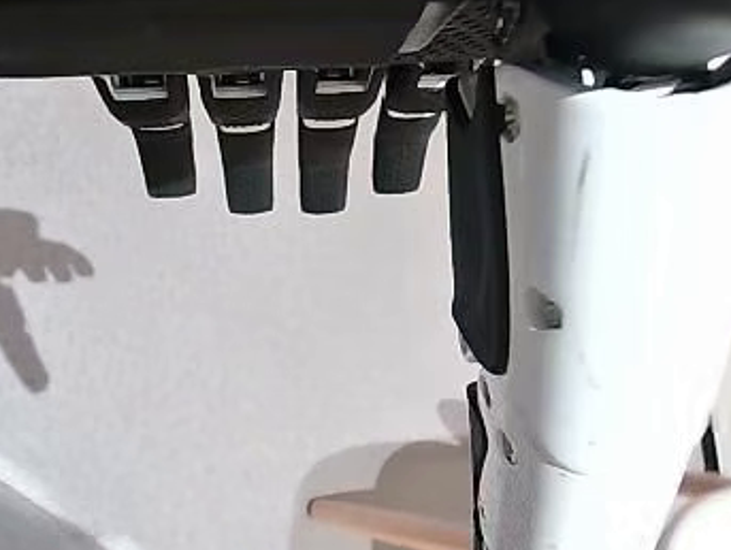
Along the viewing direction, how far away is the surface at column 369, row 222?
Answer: 91.2 cm
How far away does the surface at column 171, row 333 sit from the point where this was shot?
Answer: 67.3 cm
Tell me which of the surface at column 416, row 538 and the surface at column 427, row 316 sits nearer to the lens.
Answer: the surface at column 416, row 538
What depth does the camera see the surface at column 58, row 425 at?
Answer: 57.7 cm
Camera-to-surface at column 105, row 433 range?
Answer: 60.7 cm
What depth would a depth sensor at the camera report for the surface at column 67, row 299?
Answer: 59.9 cm
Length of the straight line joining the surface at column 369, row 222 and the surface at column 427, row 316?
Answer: 15.7 cm
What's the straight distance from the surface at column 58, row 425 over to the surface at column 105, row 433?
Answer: 4.5 cm
